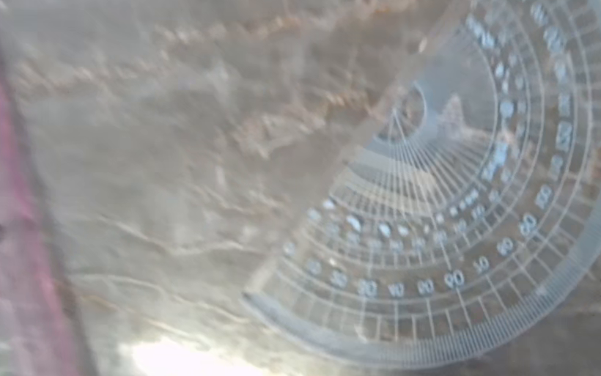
In this image, the depth of pixel 111,338 is roughly 128 mm.
The camera sees pixel 332,105 at a depth of 114 mm.
The distance between the lens and pixel 167,23 is 127 mm.
Out of pixel 590,209 and pixel 244,206, closest to the camera is pixel 590,209.
Pixel 165,125 appears at a camera distance of 126 mm.
Pixel 313,116 lies at roughly 115 mm from the camera.
